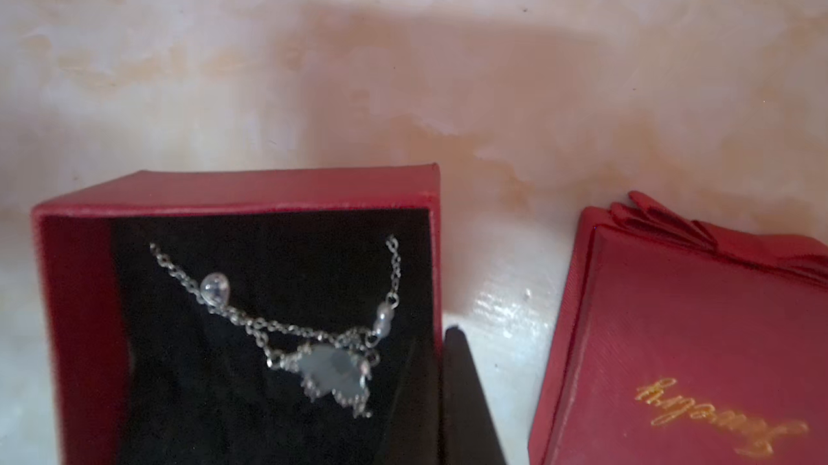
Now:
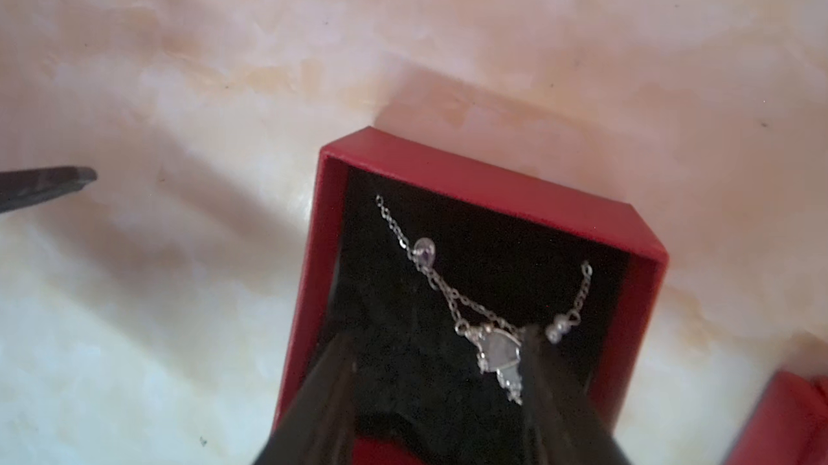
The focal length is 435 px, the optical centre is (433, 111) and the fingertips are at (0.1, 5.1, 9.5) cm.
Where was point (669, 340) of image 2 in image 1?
[497, 206]
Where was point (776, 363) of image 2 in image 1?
[582, 202]
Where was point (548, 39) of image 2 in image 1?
out of view
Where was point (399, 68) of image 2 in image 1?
[244, 34]
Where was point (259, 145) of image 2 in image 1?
[147, 127]
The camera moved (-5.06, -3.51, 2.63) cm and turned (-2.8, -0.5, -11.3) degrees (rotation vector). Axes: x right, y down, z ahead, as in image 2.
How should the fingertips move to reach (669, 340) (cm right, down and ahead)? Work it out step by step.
Same point in image 1: (497, 206)
Lens distortion: small
Without the rotation = (497, 206) rotated by (2.8, 0.5, 11.3) degrees = (483, 195)
Shift in x = 483 - 669 = -186 px
Pixels from centre = 483 - 433 = 50 px
Depth = (focal length × move right - pixels from centre × move ahead) / shift = (435 × (-5.06) - 50 × 2.63) / (-186) = (-2201.1 - 131.5) / (-186) = -2332.6 / (-186) = 12.5 cm
Right of the camera ≈ 6.8 cm
Down from the camera ≈ 6.2 cm
Offset = (right, down, depth) - fingertips = (6.8, 6.2, 12.5) - (0.1, 5.1, 9.5) = (6.7, 1.1, 3.0) cm
If I closed now, would that point be between the fingertips? no
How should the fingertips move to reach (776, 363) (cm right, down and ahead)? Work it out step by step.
Same point in image 1: (582, 202)
Lens distortion: small
Without the rotation = (582, 202) rotated by (2.8, 0.5, 11.3) degrees = (566, 208)
Shift in x = 566 - 776 = -210 px
Pixels from centre = 566 - 433 = 133 px
Depth = (focal length × move right - pixels from centre × move ahead) / shift = (435 × (-5.06) - 133 × 2.63) / (-210) = (-2201.1 - 349.79) / (-210) = -2550.89 / (-210) = 12.1 cm
Right of the camera ≈ 9.5 cm
Down from the camera ≈ 6.6 cm
Offset = (right, down, depth) - fingertips = (9.5, 6.6, 12.1) - (0.1, 5.1, 9.5) = (9.4, 1.5, 2.6) cm
If I closed now, would that point be between the fingertips? no
